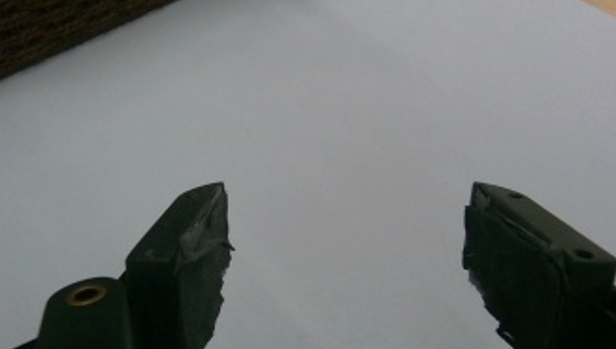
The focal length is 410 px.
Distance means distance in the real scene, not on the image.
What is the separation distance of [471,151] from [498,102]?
5.0 cm

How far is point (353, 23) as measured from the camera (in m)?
0.328

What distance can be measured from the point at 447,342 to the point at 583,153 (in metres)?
0.157

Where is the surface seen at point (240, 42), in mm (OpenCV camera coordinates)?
(-52, -100, 315)

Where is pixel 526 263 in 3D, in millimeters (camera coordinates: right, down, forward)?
(42, 17, 77)

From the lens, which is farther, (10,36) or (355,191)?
(10,36)

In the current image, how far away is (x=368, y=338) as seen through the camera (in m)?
0.196

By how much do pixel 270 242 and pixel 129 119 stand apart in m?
0.131

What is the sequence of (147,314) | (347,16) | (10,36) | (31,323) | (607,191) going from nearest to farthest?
(147,314), (31,323), (607,191), (10,36), (347,16)

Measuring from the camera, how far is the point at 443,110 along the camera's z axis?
0.278 metres

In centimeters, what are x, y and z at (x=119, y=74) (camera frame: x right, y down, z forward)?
(-13.5, -7.1, 29.6)

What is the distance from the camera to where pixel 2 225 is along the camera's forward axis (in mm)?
230

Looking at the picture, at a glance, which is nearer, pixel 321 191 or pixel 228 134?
pixel 321 191

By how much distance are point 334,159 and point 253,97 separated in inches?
2.97

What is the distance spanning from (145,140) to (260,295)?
128 millimetres

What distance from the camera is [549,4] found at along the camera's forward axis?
0.342 meters

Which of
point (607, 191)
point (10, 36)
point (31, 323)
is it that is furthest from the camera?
point (10, 36)

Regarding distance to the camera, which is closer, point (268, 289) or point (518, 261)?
point (518, 261)

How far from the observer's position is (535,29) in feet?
1.067

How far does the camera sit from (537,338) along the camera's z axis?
7.4 cm

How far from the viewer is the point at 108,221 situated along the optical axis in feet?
0.760

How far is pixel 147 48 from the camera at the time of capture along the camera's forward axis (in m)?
0.312

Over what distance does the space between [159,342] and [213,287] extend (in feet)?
0.061
